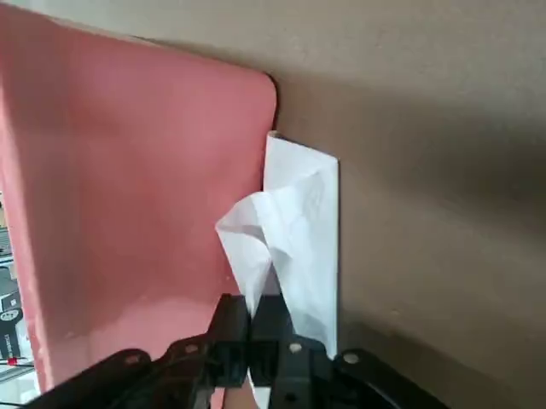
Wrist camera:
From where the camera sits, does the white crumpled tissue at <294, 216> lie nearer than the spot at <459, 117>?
Nope
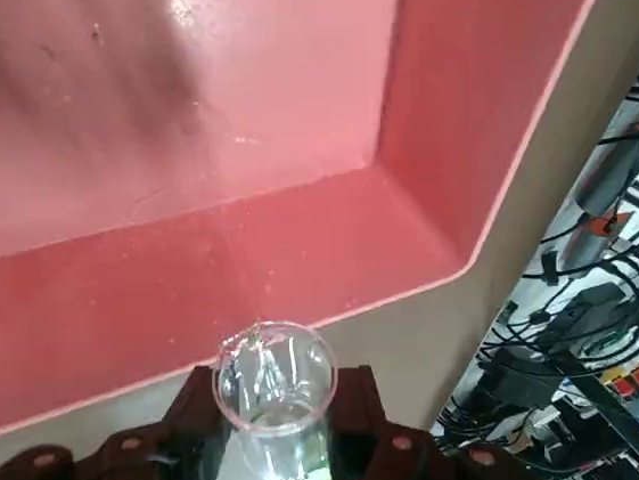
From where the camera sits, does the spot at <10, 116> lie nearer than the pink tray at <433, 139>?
Yep
